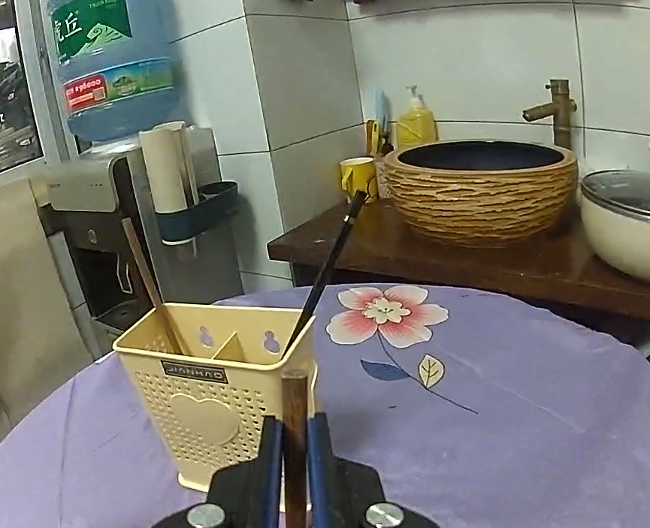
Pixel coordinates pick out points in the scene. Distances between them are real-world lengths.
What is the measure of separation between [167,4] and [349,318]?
858 mm

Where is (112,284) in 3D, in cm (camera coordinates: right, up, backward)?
(-54.4, -4.4, -109.5)

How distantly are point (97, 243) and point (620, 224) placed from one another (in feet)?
3.32

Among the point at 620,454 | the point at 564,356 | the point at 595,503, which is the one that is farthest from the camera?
the point at 564,356

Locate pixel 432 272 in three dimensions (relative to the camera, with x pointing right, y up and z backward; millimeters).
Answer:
(182, -12, -768)

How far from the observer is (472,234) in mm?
766

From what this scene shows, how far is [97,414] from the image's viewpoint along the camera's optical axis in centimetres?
47.7

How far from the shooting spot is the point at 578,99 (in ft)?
2.99

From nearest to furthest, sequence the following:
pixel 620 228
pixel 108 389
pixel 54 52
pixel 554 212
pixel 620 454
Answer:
1. pixel 620 454
2. pixel 108 389
3. pixel 620 228
4. pixel 554 212
5. pixel 54 52

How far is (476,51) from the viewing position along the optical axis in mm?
1004

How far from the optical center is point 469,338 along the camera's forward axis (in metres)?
0.53

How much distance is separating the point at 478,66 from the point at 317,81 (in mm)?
396

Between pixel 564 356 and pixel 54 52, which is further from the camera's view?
pixel 54 52

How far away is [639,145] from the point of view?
864 millimetres

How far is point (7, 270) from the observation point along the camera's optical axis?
0.92 meters

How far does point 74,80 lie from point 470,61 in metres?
0.91

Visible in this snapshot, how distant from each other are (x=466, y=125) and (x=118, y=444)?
1.04 m

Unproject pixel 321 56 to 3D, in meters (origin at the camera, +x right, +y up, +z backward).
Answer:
(-0.002, 0.516, -1.063)

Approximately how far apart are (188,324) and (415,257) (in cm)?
50.6

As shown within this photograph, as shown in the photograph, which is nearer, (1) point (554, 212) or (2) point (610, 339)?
(2) point (610, 339)

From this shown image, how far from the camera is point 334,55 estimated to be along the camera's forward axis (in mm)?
1104

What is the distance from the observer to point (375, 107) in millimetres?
1198

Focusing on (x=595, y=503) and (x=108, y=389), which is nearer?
(x=595, y=503)
